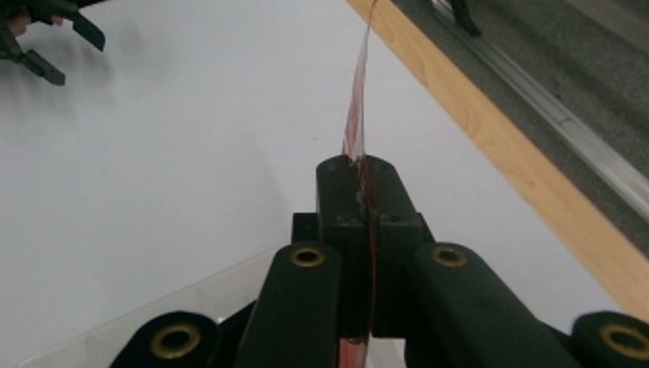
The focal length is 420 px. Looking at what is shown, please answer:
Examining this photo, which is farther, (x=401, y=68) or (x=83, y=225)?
(x=401, y=68)

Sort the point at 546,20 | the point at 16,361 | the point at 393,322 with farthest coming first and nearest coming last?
the point at 546,20 > the point at 16,361 > the point at 393,322

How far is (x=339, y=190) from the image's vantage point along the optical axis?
97 millimetres

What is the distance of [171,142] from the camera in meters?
0.42

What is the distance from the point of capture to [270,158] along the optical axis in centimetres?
40.2

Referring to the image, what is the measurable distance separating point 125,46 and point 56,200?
0.21 metres

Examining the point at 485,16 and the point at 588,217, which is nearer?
the point at 588,217

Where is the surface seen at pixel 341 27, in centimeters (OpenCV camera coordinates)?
(2.1, -18.9, 49.5)

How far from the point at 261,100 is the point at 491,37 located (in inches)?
52.17

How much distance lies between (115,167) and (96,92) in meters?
0.12

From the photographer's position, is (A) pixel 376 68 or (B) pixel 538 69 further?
(B) pixel 538 69

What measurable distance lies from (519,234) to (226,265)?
0.24m

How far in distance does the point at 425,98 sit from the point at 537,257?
18.6 cm

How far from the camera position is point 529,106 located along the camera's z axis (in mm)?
1319

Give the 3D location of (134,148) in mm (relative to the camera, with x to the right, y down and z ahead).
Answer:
(-192, -36, 417)

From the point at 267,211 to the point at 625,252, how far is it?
1.002 ft

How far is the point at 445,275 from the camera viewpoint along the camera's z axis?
0.07 m

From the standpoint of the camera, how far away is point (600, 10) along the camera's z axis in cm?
153.8

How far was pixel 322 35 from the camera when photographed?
49.0 cm

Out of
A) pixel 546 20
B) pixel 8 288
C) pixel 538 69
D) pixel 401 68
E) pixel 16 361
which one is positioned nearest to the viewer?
pixel 16 361

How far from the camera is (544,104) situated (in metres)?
1.32

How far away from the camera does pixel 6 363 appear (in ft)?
1.04

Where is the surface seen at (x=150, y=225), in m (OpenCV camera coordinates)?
(-0.156, 0.037, 0.371)
